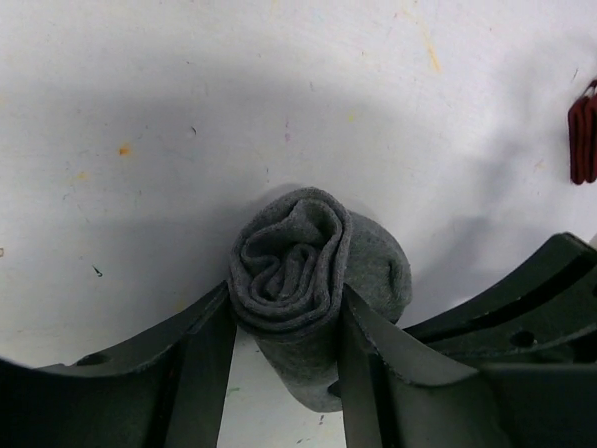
Compute the lateral displacement of the grey sock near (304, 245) from the center of the fingertips. I need it in centimetres. Answer in JSON. Positive means left.
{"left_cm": -0.8}
The grey sock — how far ahead of the fingertips along the approach axis? I need it in centimetres. Answer in JSON.
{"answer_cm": 0.6}
